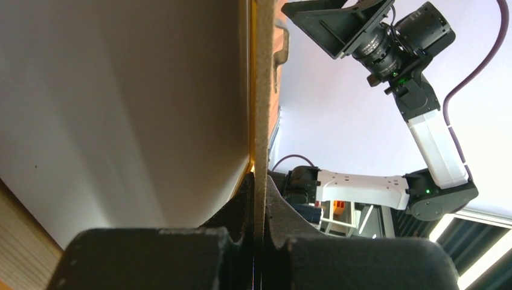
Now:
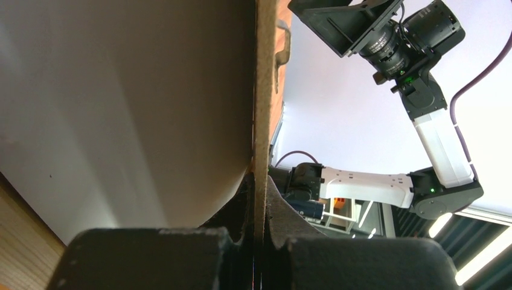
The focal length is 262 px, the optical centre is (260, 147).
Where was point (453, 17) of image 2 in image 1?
[443, 20]
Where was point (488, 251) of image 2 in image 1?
[489, 254]
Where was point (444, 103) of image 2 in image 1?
[437, 104]
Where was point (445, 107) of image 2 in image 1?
[438, 108]
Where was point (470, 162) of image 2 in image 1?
[464, 163]
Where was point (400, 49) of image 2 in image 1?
[392, 51]
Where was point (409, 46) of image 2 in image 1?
[401, 48]
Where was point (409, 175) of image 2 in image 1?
[404, 177]
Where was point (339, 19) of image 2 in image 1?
[331, 21]
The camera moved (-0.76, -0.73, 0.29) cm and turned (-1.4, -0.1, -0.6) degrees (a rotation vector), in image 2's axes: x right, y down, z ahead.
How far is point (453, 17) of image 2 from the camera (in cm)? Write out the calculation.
Same point in image 1: (443, 20)
Lens distortion: small
With the camera's turn undone = (443, 20) rotated by (1.4, 0.1, 0.6) degrees = (447, 14)
Parallax in x = 447 - 453 = -6 px, too small to triangulate
Depth ≈ 35.0 cm
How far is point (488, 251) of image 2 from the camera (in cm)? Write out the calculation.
Same point in image 1: (489, 254)
Lens distortion: small
With the camera's turn undone = (489, 254) rotated by (1.4, 0.1, 0.6) degrees = (486, 249)
Parallax in x = 486 - 488 = -2 px, too small to triangulate
Depth ≈ 239.1 cm
